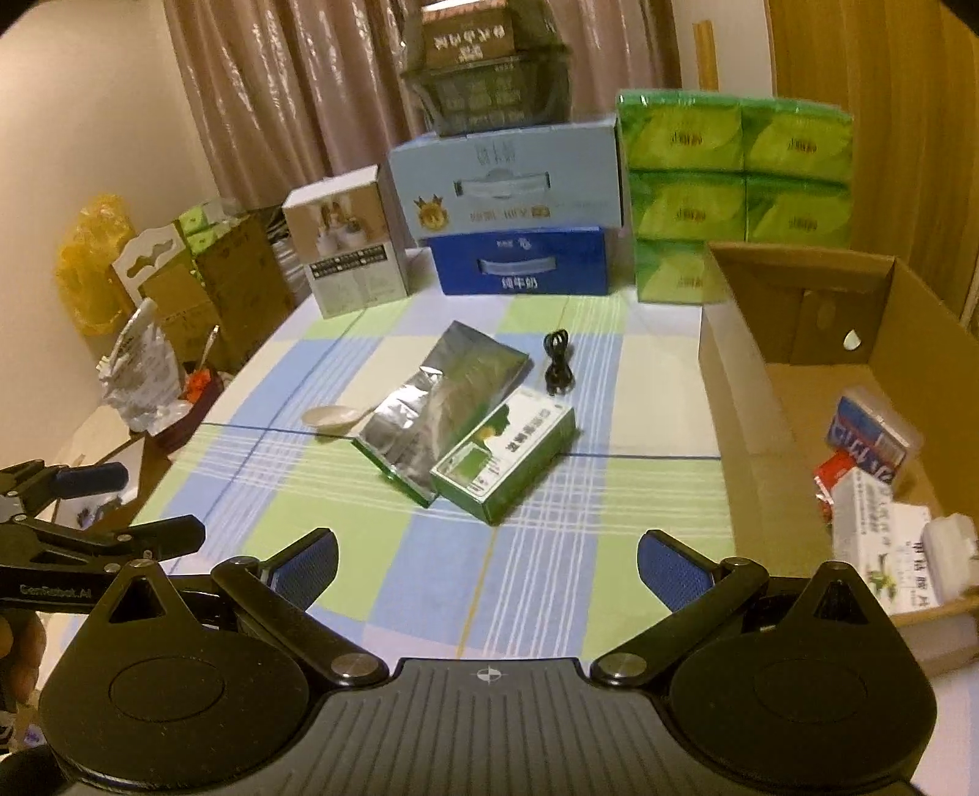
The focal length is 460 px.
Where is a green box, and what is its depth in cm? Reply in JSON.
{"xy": [494, 465], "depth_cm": 34.3}
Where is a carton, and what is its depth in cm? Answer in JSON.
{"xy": [776, 363], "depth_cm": 39.9}
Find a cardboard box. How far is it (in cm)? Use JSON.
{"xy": [525, 178], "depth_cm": 47.1}
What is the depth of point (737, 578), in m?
0.08
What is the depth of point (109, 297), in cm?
109.5
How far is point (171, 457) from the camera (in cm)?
93.6
